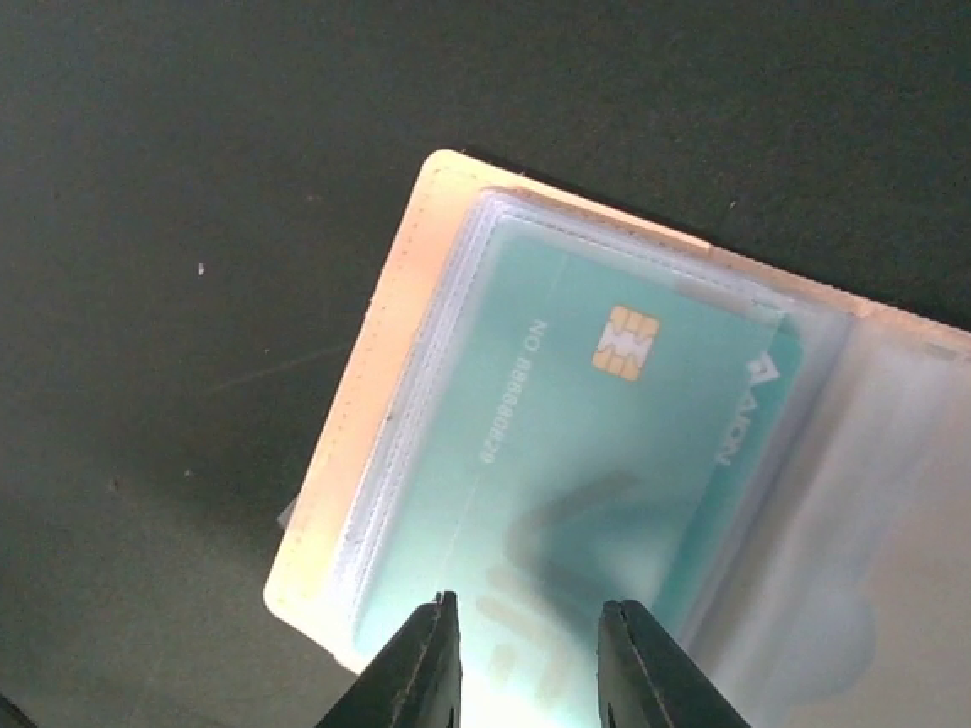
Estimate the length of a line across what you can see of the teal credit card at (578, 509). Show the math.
True span ≈ 5.8 cm
Edge pixels: (416, 447), (715, 562)
Span in the image = √((715 - 416)² + (562 - 447)²) = 320 px
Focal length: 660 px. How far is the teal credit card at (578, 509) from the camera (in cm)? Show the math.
Distance from the camera = focal length · true span / span in the image = 660 · 5.8 / 320 = 12.0 cm
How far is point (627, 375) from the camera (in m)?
0.111
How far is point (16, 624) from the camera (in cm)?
18.5
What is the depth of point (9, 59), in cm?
18.6
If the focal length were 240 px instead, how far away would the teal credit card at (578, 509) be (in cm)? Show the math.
Distance from the camera = focal length · true span / span in the image = 240 · 5.8 / 320 = 4.3 cm
